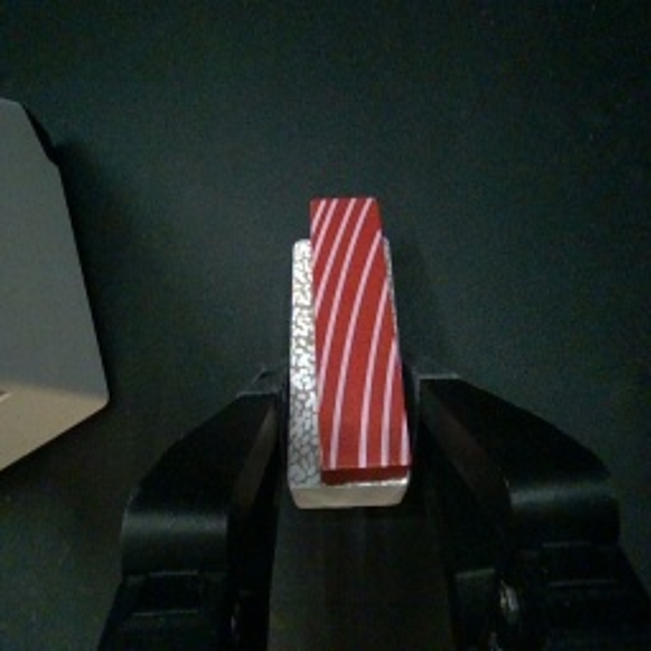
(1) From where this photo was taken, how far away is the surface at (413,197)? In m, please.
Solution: 0.165
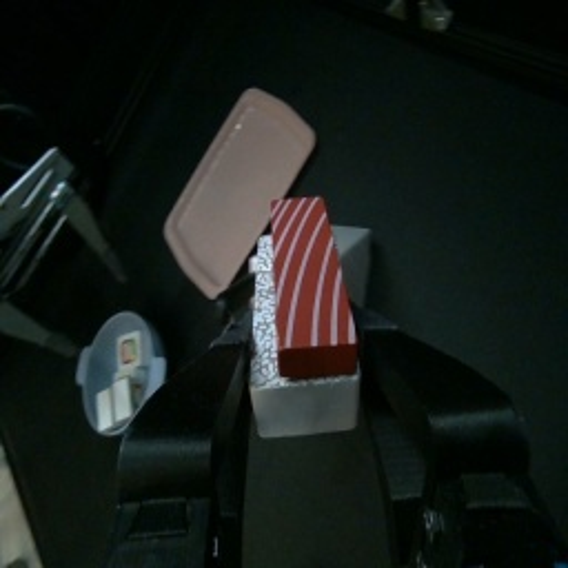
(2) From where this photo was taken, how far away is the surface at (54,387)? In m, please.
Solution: 0.587
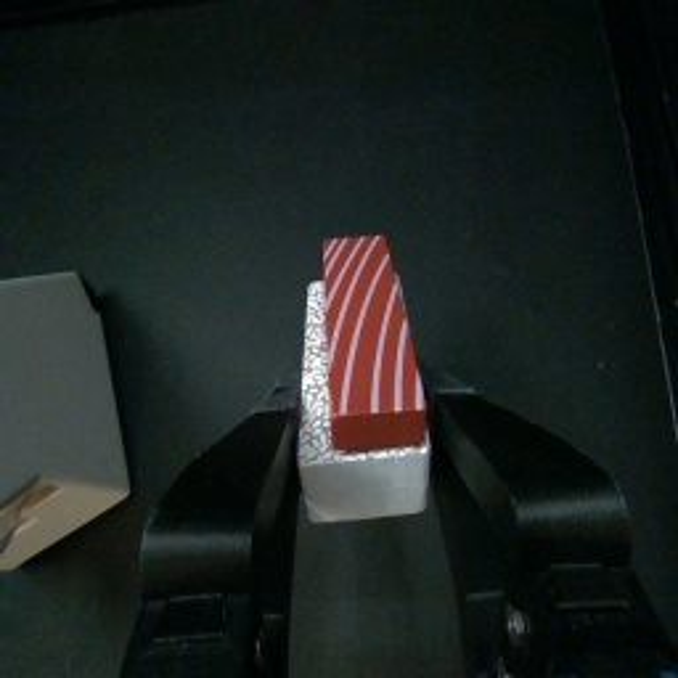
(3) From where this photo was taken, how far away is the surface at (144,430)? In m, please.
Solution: 0.241
